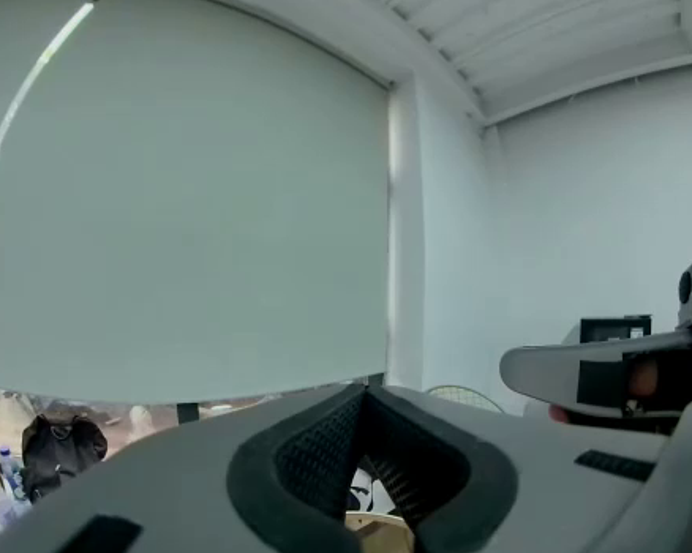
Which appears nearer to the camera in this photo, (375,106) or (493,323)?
(375,106)

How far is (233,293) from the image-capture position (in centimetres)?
77.5

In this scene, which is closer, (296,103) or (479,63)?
(296,103)

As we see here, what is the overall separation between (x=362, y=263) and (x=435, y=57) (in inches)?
58.44

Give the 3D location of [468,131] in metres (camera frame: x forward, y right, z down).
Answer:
(1.545, 0.946, -1.129)

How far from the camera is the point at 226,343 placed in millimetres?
752

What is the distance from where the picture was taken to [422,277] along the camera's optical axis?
1.071 m

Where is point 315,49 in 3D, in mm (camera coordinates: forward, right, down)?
(983, -185, -1219)

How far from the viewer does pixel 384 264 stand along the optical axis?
46.89 inches

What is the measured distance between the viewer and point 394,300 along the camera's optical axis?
3.916 feet

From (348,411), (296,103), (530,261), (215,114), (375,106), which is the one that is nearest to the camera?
(348,411)

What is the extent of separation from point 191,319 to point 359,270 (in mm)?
702

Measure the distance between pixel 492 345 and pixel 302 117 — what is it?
182.2cm

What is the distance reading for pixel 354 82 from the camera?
1139 millimetres

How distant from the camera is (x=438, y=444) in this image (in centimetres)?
6.2

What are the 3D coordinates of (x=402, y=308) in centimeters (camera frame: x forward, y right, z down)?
(115.0, 27.4, 16.1)

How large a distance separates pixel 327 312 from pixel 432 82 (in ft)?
5.423

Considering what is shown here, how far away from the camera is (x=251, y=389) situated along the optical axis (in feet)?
2.576

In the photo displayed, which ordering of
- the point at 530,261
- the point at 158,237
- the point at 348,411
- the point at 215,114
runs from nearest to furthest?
the point at 348,411 → the point at 158,237 → the point at 215,114 → the point at 530,261

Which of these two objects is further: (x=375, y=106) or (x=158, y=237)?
(x=375, y=106)

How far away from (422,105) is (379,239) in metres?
0.882

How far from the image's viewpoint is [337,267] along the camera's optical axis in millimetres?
1023

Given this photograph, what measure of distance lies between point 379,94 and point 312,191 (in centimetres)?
90.9
